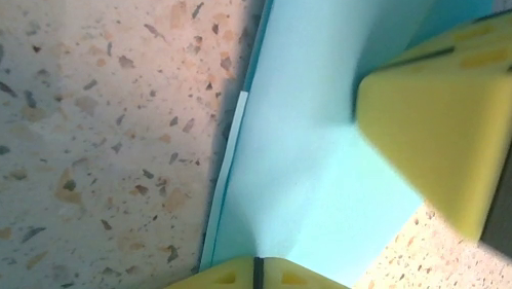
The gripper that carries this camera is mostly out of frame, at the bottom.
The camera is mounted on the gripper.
With respect to the fingers, the paper seen at column 335, row 40 is located on the right.
In the end effector's frame, the paper seen at column 335, row 40's up/down displacement from the approach line is 5.0 centimeters up.
For the fingertips to be even with the paper seen at column 335, row 40, the arm must advance 2.5 centimeters.
